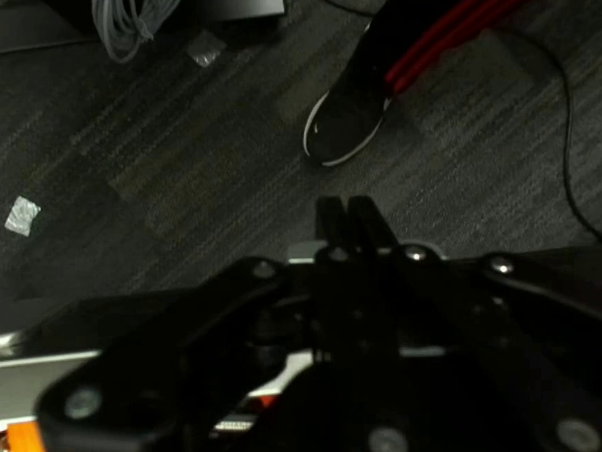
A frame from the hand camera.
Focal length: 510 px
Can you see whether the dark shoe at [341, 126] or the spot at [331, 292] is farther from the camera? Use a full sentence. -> Depth comparison of the dark shoe at [341, 126] and the spot at [331, 292]: the farther is the dark shoe at [341, 126].
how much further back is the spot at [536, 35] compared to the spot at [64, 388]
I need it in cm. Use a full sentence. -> From the camera, the spot at [536, 35] is more distant than the spot at [64, 388] by 94.5 cm.
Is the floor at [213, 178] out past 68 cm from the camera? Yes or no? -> yes
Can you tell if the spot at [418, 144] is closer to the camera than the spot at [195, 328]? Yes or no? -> no
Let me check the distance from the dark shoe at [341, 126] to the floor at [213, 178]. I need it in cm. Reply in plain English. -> Straight-line distance, the dark shoe at [341, 126] to the floor at [213, 178]: 27.3 cm.
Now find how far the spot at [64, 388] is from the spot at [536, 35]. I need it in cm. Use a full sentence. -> As the crow flies, the spot at [536, 35] to the spot at [64, 388] is 114.5 cm.
